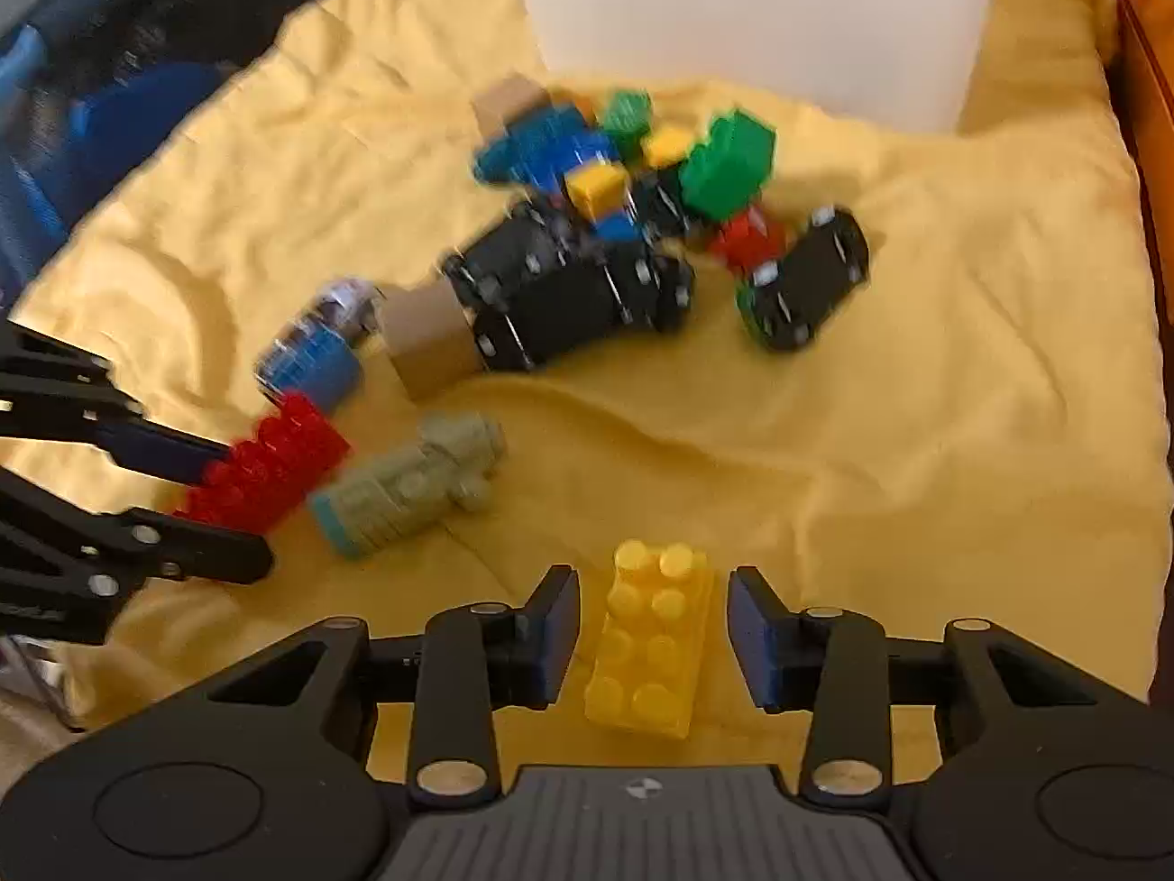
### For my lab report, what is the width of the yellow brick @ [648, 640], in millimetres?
26 millimetres.

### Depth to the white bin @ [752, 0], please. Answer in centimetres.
25.8 centimetres.

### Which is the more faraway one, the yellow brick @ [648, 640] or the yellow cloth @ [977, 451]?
The yellow cloth.

